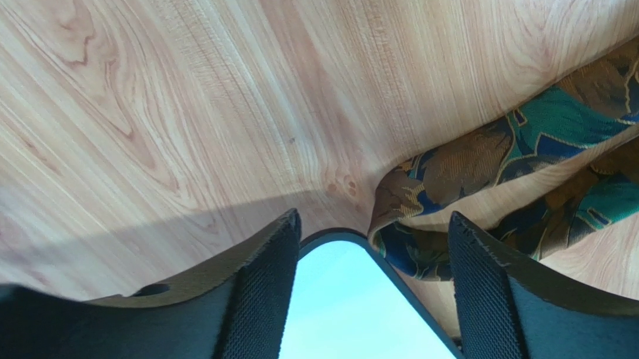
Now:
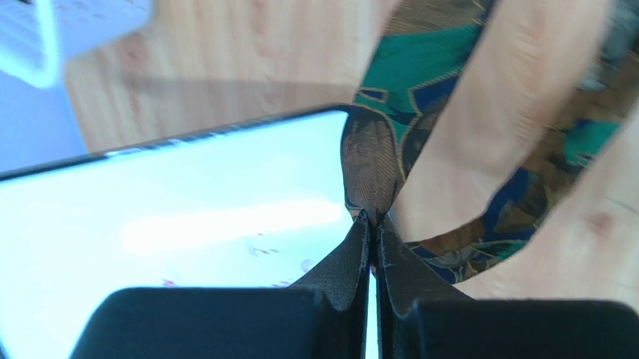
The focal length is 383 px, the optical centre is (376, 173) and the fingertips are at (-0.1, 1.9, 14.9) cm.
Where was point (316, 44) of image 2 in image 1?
[236, 160]
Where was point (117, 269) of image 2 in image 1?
out of view
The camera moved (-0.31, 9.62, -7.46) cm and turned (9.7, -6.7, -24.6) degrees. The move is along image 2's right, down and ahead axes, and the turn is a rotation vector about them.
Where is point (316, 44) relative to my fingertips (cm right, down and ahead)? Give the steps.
Match in image 1: (236, 160)
Lens distortion: small
Without the rotation = (236, 160) rotated by (-9.7, 6.7, 24.6) degrees = (288, 177)
Disparity in y = 177 - 44 = 133 px
Pixels from centre = 177 - 173 = 4 px
Depth = (focal length · move down - pixels from centre · move ahead) / disparity = (383 · 9.62 - 4 · (-7.46)) / 133 = (3684.46 - (-29.84)) / 133 = 3714.3 / 133 = 27.9 cm
Right of the camera = (x - centre x) · depth / focal length = (316 - 376) · 27.9 / 383 = -4.4 cm
Down from the camera = (y - centre y) · depth / focal length = (44 - 173) · 27.9 / 383 = -9.4 cm
From the fingertips = (right, down, depth) - fingertips = (-4.4, -9.4, 27.9) - (-0.1, 1.9, 14.9) = (-4.3, -11.3, 13.0) cm
Between the fingers? no
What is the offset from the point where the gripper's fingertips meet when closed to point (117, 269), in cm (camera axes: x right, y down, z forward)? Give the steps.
Match in image 1: out of view, so can't triangulate
Depth by eye ≈ 27.2 cm
Right of the camera ≈ -18.6 cm
Down from the camera ≈ 6.9 cm
From the fingertips = (right, down, depth) - fingertips = (-18.6, 6.9, 27.2) - (-0.1, 1.9, 14.9) = (-18.5, 5.0, 12.3) cm
Between the fingers? no
